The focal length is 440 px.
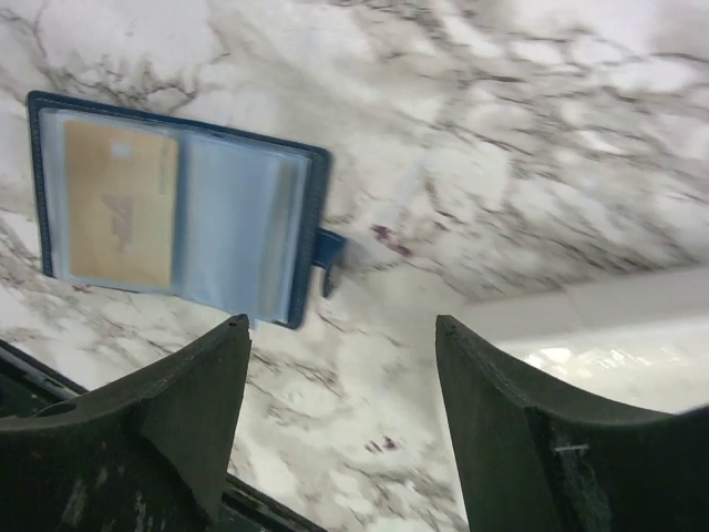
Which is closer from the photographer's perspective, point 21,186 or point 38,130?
point 38,130

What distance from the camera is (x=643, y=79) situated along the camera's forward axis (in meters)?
0.19

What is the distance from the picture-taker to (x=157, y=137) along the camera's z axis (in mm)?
221

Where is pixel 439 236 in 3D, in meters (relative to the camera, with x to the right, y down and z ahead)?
(0.042, -0.017, 0.225)

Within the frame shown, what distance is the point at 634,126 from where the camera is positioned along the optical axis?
19.3 centimetres

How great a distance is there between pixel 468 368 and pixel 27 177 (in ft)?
0.94

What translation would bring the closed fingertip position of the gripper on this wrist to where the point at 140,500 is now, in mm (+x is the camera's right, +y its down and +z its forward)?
(-32, 21, -74)

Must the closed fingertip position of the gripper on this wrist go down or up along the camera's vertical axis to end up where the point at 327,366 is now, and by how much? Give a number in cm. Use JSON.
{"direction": "down", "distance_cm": 3.9}

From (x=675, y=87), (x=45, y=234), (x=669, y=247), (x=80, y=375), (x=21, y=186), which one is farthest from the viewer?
(x=80, y=375)

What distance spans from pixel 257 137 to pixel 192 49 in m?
0.05

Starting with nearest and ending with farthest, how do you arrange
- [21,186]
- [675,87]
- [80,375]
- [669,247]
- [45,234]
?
[675,87]
[669,247]
[45,234]
[21,186]
[80,375]

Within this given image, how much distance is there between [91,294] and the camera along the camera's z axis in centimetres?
28.1

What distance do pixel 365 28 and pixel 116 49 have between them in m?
0.13

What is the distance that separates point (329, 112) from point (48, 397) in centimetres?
29.6

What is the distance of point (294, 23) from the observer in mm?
205

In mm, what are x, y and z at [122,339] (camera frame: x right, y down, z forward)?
(-156, 47, 286)

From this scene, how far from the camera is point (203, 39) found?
0.706 ft

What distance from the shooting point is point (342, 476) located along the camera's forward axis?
28.8 cm

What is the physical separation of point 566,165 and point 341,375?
16.7 cm

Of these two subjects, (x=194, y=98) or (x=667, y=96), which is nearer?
(x=667, y=96)

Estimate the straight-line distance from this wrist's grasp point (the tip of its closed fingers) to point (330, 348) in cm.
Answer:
11.3

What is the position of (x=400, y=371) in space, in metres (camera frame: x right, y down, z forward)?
(0.025, 0.060, 0.255)

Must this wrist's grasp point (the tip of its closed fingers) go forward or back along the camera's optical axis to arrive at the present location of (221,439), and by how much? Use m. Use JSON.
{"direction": "back", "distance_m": 0.032}

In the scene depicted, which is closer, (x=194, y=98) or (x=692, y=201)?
(x=692, y=201)

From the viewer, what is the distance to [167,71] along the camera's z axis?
8.81 inches

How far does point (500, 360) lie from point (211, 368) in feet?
0.23

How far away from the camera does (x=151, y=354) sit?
286mm
